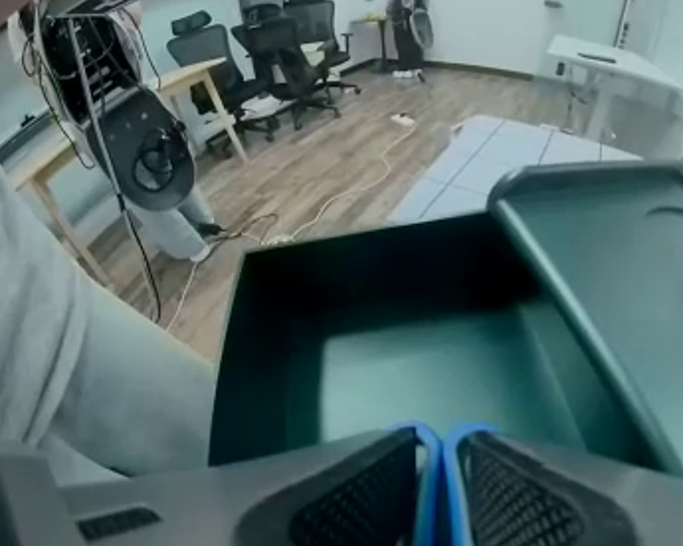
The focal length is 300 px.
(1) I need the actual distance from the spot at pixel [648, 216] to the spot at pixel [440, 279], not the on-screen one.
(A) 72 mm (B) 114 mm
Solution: B
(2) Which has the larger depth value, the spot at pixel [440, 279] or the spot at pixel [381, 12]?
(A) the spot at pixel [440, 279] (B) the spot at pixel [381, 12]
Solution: B
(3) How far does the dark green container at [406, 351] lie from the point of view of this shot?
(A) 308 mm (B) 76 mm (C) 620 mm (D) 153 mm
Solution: D
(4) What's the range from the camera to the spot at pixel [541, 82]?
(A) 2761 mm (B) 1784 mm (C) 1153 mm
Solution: A
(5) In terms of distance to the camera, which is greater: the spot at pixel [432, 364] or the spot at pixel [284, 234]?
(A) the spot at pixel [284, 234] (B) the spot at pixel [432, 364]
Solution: A
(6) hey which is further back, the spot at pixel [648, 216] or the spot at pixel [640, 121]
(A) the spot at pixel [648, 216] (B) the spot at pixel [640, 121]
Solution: B
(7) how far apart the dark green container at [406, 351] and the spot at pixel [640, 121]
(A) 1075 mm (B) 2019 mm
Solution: B
